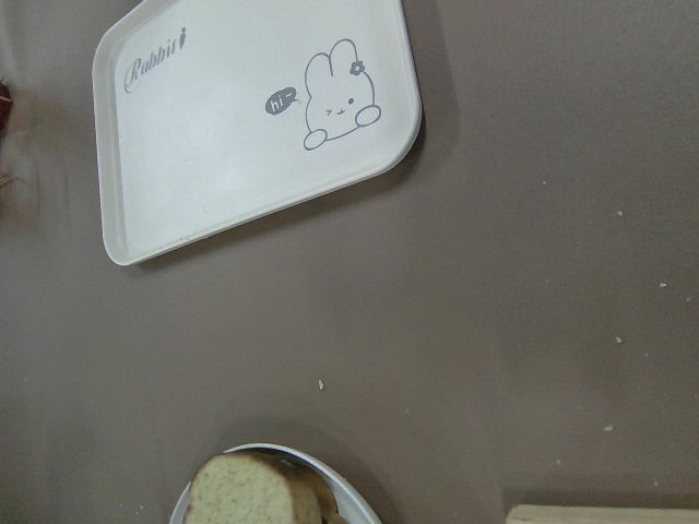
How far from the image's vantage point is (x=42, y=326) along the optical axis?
51.7 centimetres

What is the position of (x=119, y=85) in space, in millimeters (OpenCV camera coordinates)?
(-212, -160, 463)

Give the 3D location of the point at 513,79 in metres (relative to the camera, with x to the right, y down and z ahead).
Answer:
(0.085, -0.095, 0.265)

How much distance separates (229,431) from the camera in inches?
14.24

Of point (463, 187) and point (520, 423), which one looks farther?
point (463, 187)

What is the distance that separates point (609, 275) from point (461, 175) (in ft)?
0.299

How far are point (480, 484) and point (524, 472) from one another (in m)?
0.025

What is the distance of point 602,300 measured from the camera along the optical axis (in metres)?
0.236

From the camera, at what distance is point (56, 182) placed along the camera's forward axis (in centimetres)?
52.0

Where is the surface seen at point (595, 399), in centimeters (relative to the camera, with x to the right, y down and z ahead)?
(11.4, 6.4, 23.4)

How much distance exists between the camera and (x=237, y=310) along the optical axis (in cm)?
36.5

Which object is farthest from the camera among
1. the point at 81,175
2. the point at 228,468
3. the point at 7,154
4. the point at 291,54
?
the point at 7,154

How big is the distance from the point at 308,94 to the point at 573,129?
17.2cm

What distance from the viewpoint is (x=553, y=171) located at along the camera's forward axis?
0.823ft

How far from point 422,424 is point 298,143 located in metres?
0.195

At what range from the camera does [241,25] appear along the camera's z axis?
37.9cm

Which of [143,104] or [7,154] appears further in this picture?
[7,154]

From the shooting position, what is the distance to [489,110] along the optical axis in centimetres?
27.1

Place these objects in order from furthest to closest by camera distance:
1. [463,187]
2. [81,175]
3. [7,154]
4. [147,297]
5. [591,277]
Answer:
[7,154], [81,175], [147,297], [463,187], [591,277]

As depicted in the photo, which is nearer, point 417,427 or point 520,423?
point 520,423

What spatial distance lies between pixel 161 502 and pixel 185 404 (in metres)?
0.083

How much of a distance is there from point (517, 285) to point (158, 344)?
11.46 inches

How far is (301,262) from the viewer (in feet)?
1.099
